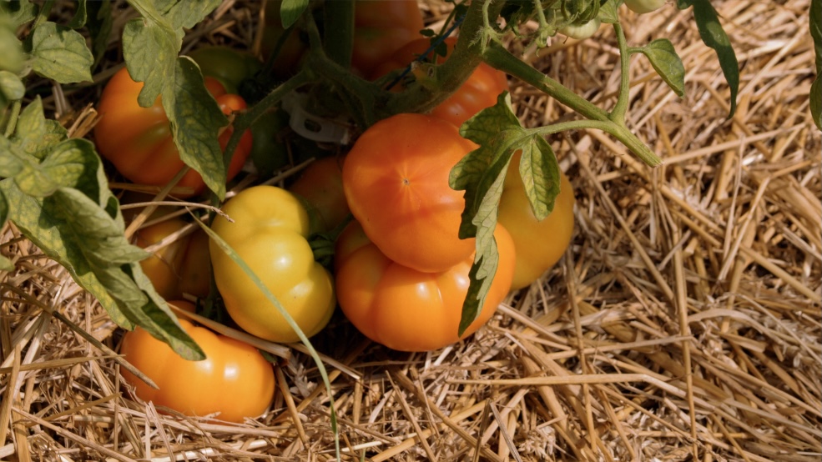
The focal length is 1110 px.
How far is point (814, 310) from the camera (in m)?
0.60
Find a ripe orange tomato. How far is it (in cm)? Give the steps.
Location: (411, 293)
Edges: (336, 288), (501, 300)
Apparent size = sqrt((501 - 336)**2 + (300 - 288)**2) = 165 px
Physical size ~ 8.0 cm
Distance from the camera = focal length * physical size / apparent size = 1110 * 8.0 / 165 = 53.8 cm
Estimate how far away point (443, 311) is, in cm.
53.1
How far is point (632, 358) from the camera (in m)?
0.60
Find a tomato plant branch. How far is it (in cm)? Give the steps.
Location: (567, 98)
Edges: (487, 48), (661, 162)
Apparent size = sqrt((661 - 487)**2 + (162 - 48)**2) = 208 px
Physical size ~ 8.8 cm
Distance from the camera = focal length * physical size / apparent size = 1110 * 8.8 / 208 = 47.0 cm
